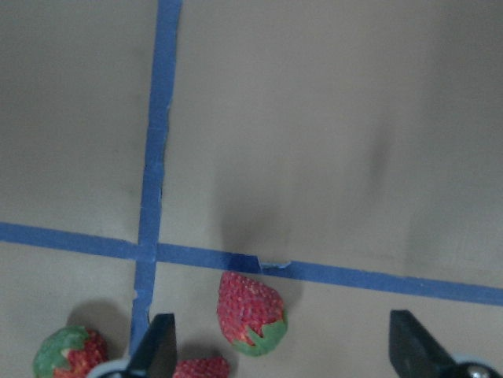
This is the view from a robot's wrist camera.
sideways move needed to align with the strawberry at (250, 311)?

I'd say 0.5 in left.

Estimate how far from the lens the strawberry at (250, 311) is.

Depth: 6.2 in.

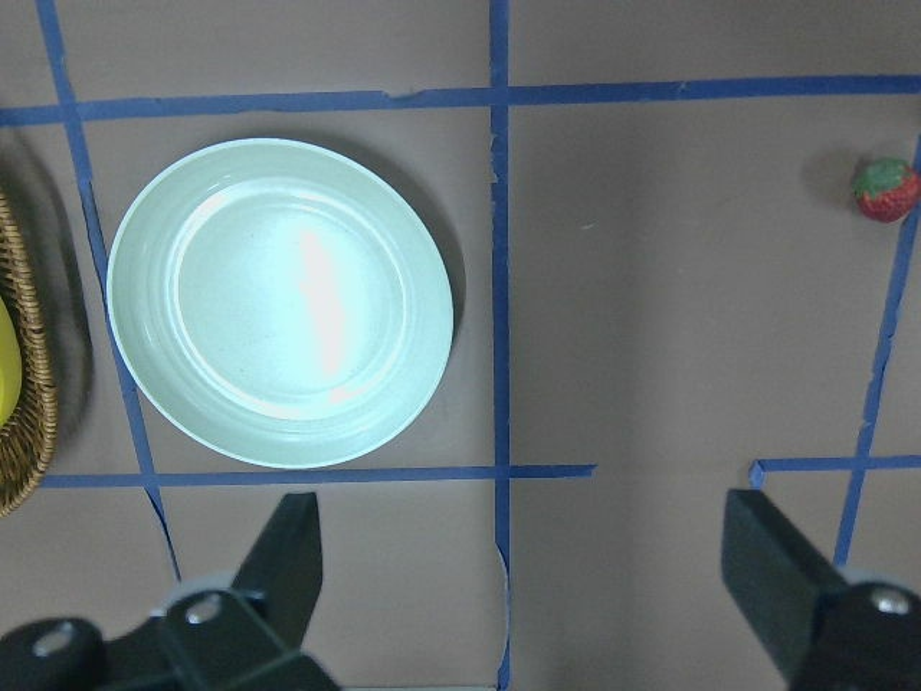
sideways move needed to align with the plate at (279, 291)?

I'd say 5.1 in left.

Estimate how far from the lens the plate at (279, 291) is.

Depth: 15.7 in.

